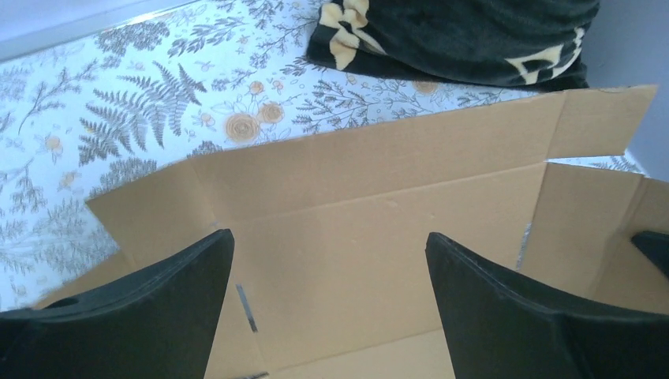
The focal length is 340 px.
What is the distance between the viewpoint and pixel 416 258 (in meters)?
0.289

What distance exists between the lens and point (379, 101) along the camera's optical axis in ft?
1.493

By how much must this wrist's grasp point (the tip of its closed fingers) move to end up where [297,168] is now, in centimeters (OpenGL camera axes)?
(-2.3, 3.5, -7.3)

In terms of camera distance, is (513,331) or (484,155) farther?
(484,155)

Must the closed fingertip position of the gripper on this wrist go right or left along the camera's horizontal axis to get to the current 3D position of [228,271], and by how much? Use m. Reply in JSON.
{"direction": "left", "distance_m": 0.043}

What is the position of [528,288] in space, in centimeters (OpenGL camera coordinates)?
(4.8, -2.4, -8.4)

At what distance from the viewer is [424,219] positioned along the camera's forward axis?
27.1cm

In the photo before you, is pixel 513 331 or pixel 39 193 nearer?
pixel 513 331

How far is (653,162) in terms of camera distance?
0.554 meters

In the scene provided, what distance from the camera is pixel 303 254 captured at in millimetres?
265

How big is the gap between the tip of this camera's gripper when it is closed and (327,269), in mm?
136

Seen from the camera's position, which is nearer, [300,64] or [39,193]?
[39,193]

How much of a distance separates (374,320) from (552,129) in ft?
0.729

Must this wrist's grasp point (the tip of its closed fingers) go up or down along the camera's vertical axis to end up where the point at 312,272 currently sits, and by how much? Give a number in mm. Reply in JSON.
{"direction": "down", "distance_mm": 45}

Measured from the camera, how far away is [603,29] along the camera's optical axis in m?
0.531

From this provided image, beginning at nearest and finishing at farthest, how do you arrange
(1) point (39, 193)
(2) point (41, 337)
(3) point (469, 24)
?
(2) point (41, 337)
(1) point (39, 193)
(3) point (469, 24)

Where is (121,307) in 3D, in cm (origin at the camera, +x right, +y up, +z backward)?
(-4.5, -2.4, -7.1)

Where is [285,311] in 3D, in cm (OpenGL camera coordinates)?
(-4.3, -10.2, -29.2)

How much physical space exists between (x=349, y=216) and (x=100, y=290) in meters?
0.186

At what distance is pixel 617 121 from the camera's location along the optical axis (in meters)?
0.242

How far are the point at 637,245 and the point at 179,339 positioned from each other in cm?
32.3

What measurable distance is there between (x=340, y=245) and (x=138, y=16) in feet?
1.255

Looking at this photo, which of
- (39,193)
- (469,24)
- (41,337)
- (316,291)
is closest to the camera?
(41,337)

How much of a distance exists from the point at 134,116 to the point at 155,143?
0.040 metres

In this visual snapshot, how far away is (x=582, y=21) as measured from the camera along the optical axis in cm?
42.3

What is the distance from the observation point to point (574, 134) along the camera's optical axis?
251 mm

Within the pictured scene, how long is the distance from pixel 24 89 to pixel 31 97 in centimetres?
1.2
